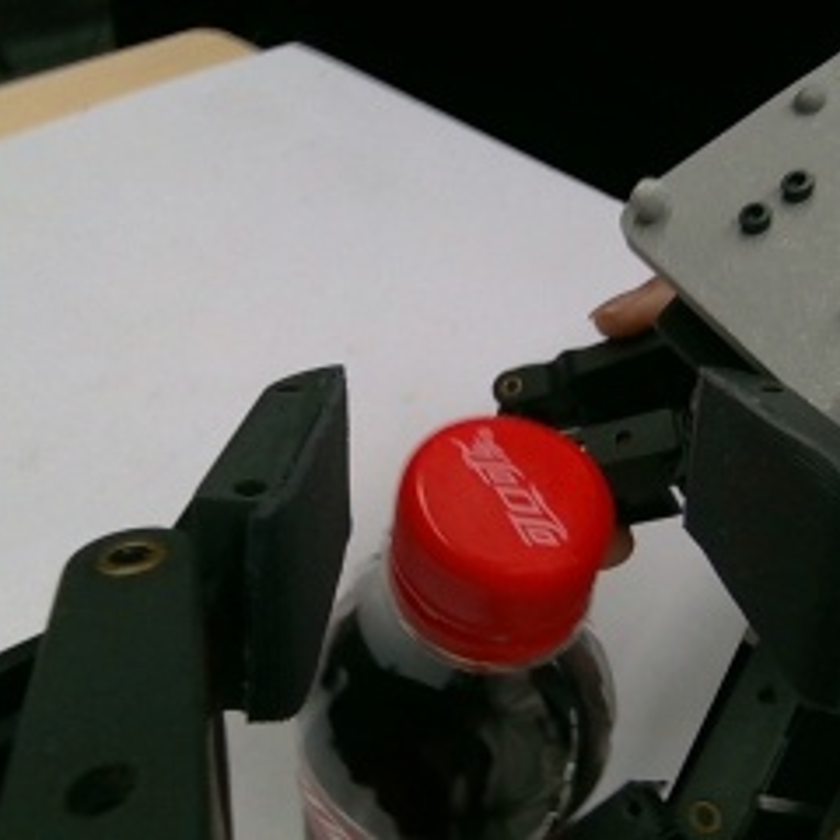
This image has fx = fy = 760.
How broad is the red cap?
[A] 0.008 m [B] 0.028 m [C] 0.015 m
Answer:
[B]
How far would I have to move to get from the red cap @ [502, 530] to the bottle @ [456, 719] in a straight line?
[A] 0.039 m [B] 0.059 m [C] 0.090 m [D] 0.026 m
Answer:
[A]
